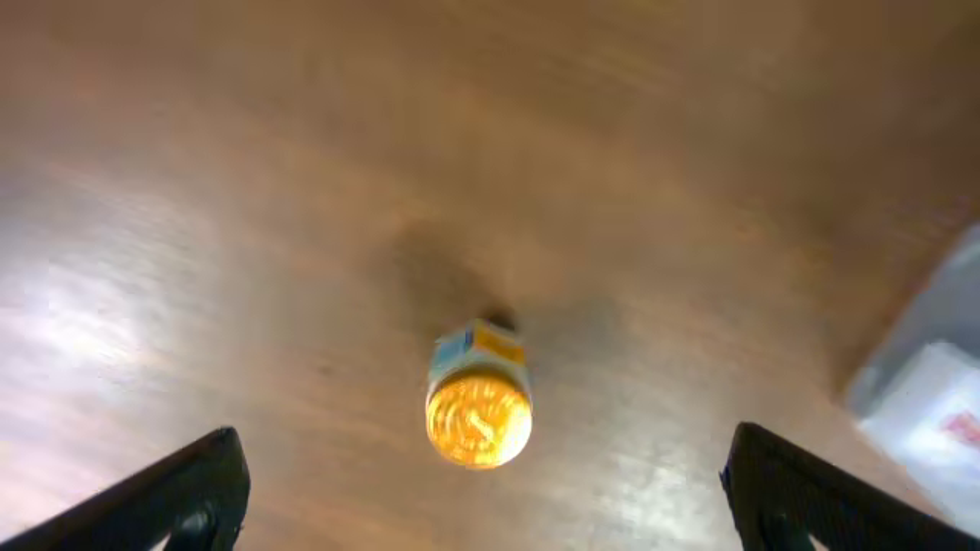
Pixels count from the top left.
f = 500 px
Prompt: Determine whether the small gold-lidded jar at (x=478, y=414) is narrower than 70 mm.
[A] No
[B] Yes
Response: B

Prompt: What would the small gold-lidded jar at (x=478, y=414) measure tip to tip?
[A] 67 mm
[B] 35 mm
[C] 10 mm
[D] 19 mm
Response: A

